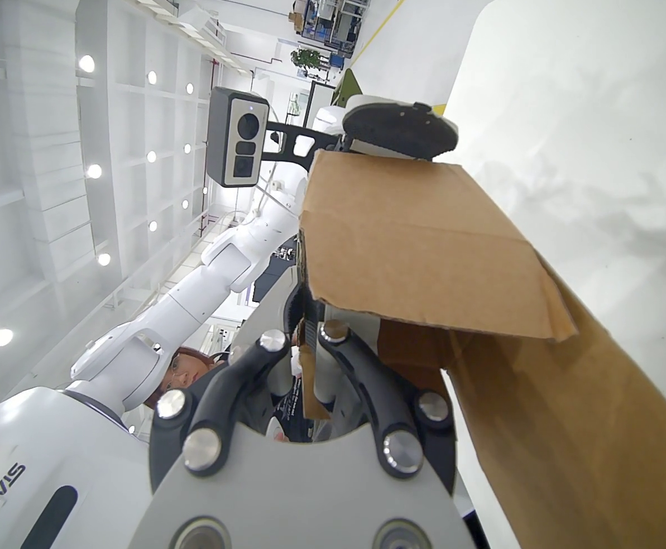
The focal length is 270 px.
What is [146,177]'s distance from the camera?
4.371 meters

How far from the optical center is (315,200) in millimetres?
101

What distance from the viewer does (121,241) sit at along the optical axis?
421.7cm

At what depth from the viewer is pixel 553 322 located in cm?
8.0

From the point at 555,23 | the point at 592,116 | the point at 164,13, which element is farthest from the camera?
the point at 164,13

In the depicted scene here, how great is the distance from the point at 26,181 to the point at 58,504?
14.933 feet

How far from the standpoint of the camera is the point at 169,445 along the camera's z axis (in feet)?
0.200

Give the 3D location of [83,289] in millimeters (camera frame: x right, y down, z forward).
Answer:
(-3903, 245, 3809)

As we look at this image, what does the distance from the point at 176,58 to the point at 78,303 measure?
4452 millimetres

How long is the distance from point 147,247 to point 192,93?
3.163 m

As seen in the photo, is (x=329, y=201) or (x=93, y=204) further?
(x=93, y=204)

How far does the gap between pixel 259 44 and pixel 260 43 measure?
0.072 feet

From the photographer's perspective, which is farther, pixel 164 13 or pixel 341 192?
pixel 164 13

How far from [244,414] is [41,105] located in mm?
4734

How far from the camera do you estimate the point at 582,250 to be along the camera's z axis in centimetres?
24.0

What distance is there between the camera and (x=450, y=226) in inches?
3.91

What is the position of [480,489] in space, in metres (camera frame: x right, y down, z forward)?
(0.173, 0.251, 0.311)

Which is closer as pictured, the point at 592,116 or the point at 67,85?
the point at 592,116

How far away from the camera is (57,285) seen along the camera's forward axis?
11.093 feet

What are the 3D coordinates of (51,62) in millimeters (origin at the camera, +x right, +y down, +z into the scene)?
(-3337, -2507, 2515)

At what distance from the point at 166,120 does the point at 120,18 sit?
62.28 inches

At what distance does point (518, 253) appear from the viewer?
93mm

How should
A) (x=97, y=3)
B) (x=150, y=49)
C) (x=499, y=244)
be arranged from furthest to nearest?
(x=150, y=49) > (x=97, y=3) > (x=499, y=244)
